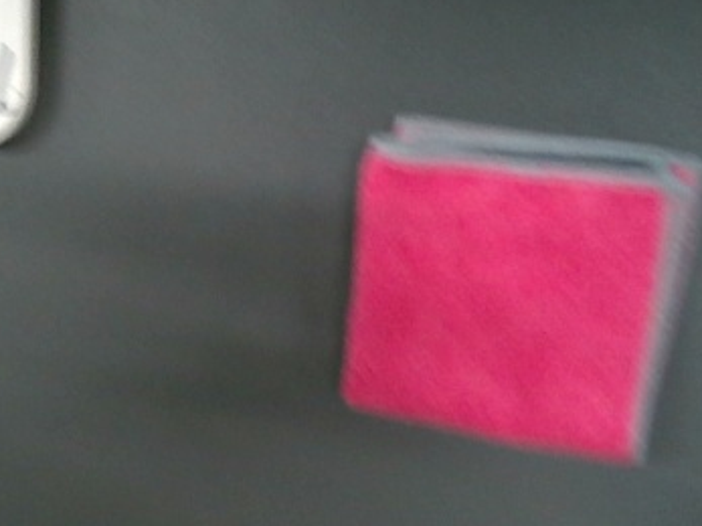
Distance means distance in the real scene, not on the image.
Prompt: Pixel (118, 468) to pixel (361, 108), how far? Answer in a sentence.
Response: The distance separating pixel (118, 468) and pixel (361, 108) is roughly 21.6 cm.

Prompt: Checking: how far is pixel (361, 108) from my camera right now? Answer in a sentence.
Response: The depth of pixel (361, 108) is 32.8 cm.

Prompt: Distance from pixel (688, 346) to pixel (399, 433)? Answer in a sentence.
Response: Measured point to point, pixel (399, 433) and pixel (688, 346) are 12.2 cm apart.

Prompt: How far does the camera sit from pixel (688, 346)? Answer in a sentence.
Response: Seen from the camera, pixel (688, 346) lies at a depth of 31.8 cm.

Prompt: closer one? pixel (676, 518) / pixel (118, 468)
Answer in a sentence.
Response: Checking pixel (676, 518) against pixel (118, 468), the one with less depth is pixel (676, 518).

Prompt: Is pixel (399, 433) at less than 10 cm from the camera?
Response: No.

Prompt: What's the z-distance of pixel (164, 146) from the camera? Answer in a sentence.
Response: The estimated depth of pixel (164, 146) from the camera is 34.9 cm.

